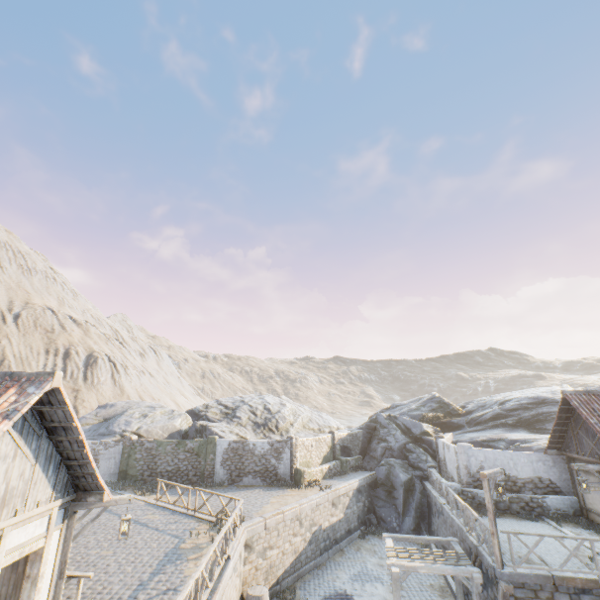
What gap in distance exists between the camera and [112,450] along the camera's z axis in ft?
76.2

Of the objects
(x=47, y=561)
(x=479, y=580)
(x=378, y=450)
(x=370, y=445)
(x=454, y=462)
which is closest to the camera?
(x=47, y=561)

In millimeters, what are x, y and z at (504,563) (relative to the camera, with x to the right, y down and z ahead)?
(7299, 9457, 11379)

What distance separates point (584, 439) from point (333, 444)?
1770cm

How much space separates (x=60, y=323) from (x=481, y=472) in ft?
223

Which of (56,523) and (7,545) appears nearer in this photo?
(7,545)

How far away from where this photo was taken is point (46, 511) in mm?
7540

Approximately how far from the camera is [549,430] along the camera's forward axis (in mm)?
26459

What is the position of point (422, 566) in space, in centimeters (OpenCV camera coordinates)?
(446, 977, 1159)

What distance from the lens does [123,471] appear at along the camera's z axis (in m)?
22.8

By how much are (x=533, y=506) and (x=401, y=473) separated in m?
9.50

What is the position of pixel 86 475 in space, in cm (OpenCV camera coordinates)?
(-559, 461, 819)

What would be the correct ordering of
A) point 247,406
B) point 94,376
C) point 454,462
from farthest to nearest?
point 94,376, point 247,406, point 454,462

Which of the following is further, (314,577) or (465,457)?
(465,457)

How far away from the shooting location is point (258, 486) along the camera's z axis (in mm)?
22084

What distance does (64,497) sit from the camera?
317 inches

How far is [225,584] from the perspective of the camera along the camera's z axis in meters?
10.4

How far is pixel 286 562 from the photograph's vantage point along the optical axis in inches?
637

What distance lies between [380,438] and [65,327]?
189 feet

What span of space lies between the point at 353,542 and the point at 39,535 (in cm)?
2004

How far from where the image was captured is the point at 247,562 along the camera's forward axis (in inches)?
560

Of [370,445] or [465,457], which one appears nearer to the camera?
[465,457]

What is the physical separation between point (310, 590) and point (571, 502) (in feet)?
45.1
